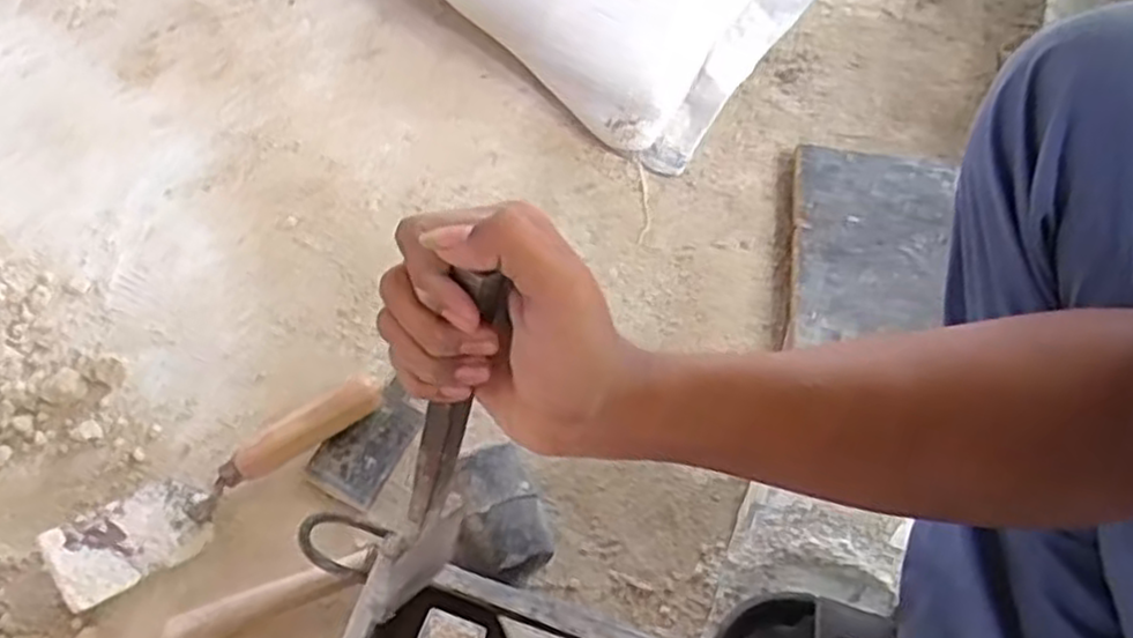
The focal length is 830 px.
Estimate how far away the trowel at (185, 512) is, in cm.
66.9
